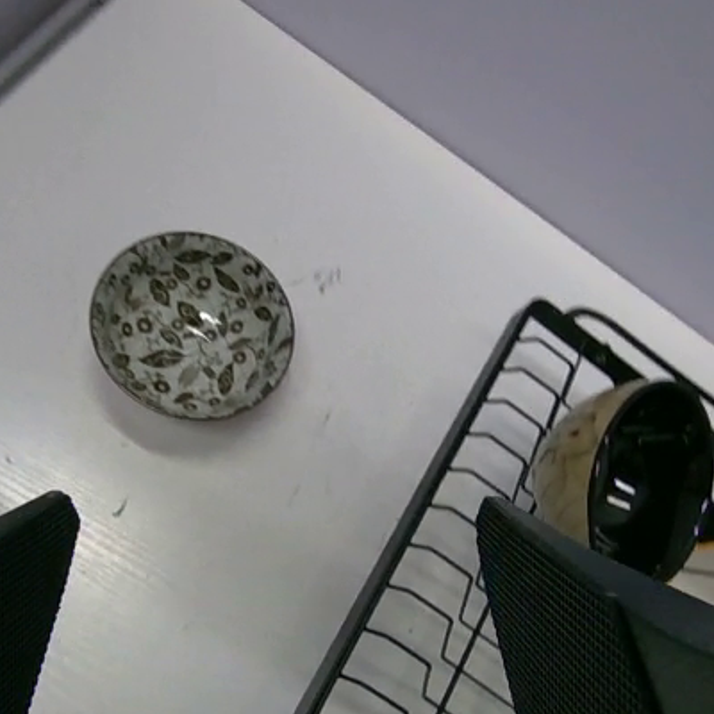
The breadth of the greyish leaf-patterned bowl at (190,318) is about 12 cm.
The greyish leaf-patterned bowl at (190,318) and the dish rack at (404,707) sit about 28 cm from each other.
